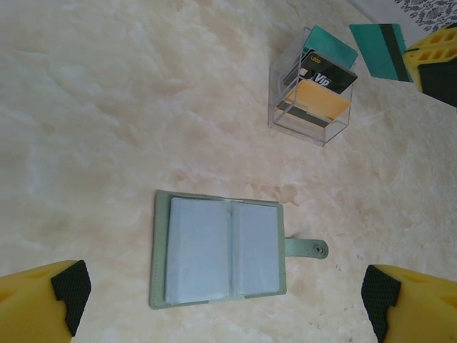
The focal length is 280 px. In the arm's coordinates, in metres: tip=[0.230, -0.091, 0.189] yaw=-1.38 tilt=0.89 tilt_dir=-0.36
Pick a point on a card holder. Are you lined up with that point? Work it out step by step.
Card holder: at (221, 250)
Going straight down, the gripper lands at: (111, 261)
Offset right in the image ≈ 0.105 m
Offset up in the image ≈ 0.010 m
Image right, in the arm's axes = (cos(yaw), sin(yaw)) = (cos(-1.38), sin(-1.38)) = (0.190, -0.982)
Image up, in the arm's axes = (-sin(yaw), cos(yaw)) = (0.982, 0.190)
Move = offset right × image right + offset up × image up = 0.105 × (0.190, -0.982) + 0.010 × (0.982, 0.190) = (0.030, -0.101) m
Target = tip + move = (0.230, -0.091) + (0.030, -0.101) = (0.260, -0.192) m
Distance to move = √(0.030² + (-0.101)²) = 0.105 m
Lined up (within 0.02 m)? 0.105 ≥ 0.02, so no
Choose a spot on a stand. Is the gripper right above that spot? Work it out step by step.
Stand: at (319, 135)
Going straight down, the gripper lands at: (111, 261)
Offset right in the image ≈ 0.268 m
Offset up in the image ≈ 0.173 m
Image right, in the arm's axes = (cos(yaw), sin(yaw)) = (cos(-1.38), sin(-1.38)) = (0.190, -0.982)
Image up, in the arm's axes = (-sin(yaw), cos(yaw)) = (0.982, 0.190)
Move = offset right × image right + offset up × image up = 0.268 × (0.190, -0.982) + 0.173 × (0.982, 0.190) = (0.221, -0.230) m
Target = tip + move = (0.230, -0.091) + (0.221, -0.230) = (0.451, -0.321) m
Distance to move = √(0.221² + (-0.230)²) = 0.319 m
Lined up (within 0.02 m)? 0.319 ≥ 0.02, so no
